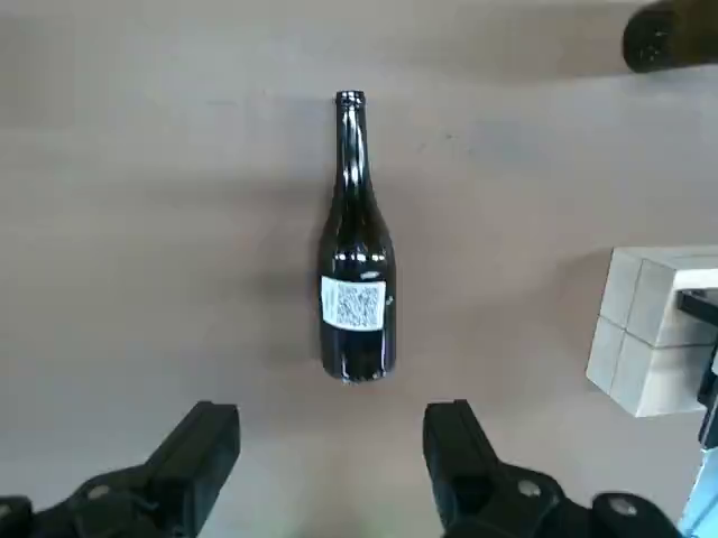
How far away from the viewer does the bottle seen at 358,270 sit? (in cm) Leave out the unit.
42.9
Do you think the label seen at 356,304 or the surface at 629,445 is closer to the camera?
label seen at 356,304
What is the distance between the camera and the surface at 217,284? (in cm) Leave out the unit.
48.4
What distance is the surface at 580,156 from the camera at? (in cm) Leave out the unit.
52.4
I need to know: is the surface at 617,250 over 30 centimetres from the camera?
Yes.
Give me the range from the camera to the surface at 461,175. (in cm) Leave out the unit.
50.1
